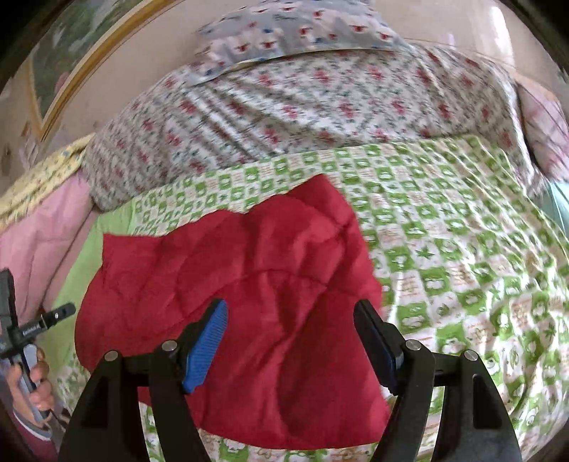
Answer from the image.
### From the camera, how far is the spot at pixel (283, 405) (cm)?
Around 13.8 cm

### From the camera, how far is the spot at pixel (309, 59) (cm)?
Around 41.5 cm

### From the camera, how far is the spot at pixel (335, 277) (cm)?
Around 20.0 cm

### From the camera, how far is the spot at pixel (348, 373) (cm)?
Around 13.6 cm

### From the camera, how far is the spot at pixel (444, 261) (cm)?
Around 24.4 cm

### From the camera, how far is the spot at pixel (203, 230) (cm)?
Around 30.0 cm

